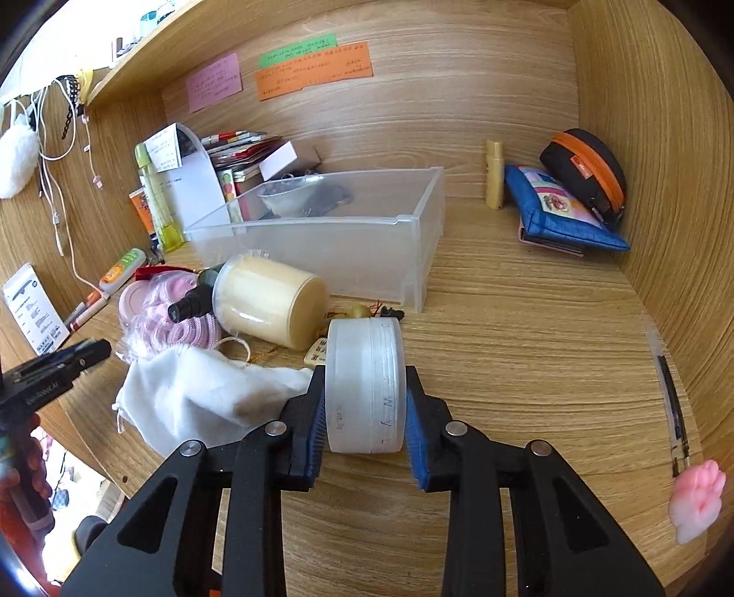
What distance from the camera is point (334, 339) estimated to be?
11.7 centimetres

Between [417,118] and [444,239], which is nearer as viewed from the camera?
[444,239]

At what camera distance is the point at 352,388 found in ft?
0.332

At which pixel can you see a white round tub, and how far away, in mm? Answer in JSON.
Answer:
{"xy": [366, 391], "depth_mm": 100}

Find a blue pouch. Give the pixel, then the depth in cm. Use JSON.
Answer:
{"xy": [558, 211], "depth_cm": 21.8}

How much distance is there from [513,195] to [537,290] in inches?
5.74

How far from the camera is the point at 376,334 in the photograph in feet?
0.385

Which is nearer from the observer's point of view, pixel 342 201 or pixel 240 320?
pixel 240 320

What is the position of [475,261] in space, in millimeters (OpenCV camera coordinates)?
(112, -42, 264)

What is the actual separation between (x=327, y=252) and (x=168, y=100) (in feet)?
1.973

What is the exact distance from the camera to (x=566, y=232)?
0.694 feet

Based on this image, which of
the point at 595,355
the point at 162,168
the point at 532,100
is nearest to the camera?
the point at 595,355

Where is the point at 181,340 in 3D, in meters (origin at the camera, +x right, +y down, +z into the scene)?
(-0.136, 0.027, 0.181)

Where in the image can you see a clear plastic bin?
(367, 239)

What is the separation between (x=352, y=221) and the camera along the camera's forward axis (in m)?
0.187

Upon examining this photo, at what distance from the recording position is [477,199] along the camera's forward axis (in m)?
0.404

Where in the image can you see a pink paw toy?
(697, 505)

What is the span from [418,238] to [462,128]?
0.297 m

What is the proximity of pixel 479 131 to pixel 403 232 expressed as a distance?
0.303m

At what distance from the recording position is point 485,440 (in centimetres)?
6.8

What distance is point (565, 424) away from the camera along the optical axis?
0.121 meters
